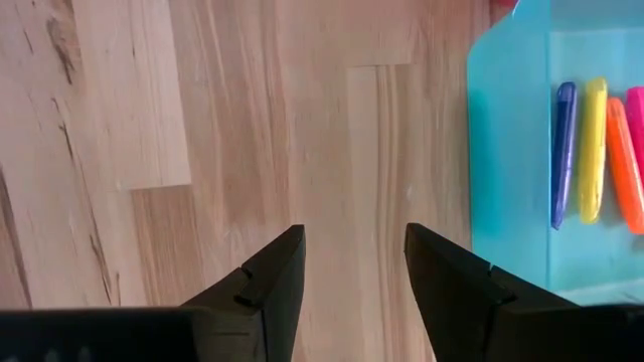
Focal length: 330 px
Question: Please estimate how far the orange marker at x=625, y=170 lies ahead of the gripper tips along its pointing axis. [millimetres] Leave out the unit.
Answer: 94

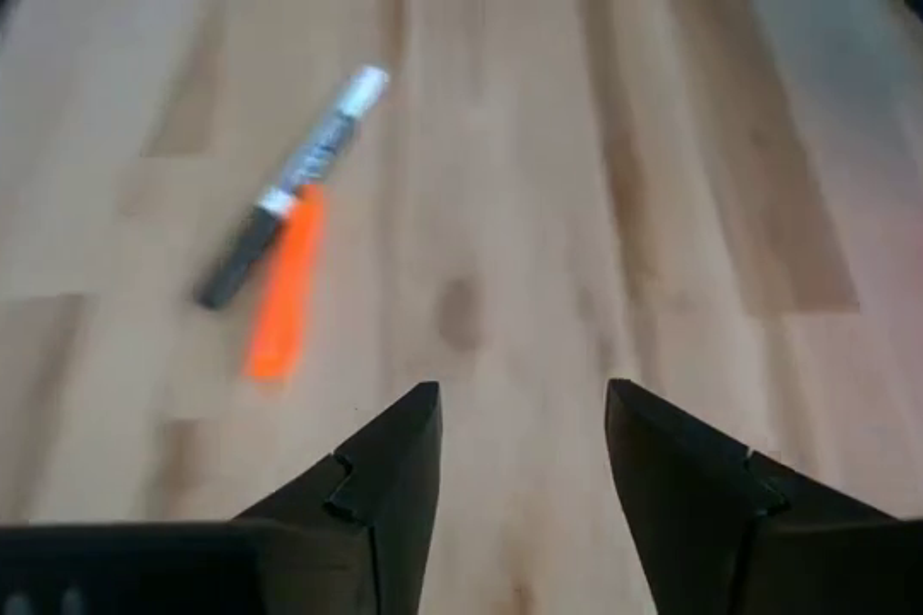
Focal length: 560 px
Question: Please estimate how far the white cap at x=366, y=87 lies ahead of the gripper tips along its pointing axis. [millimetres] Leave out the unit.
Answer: 184

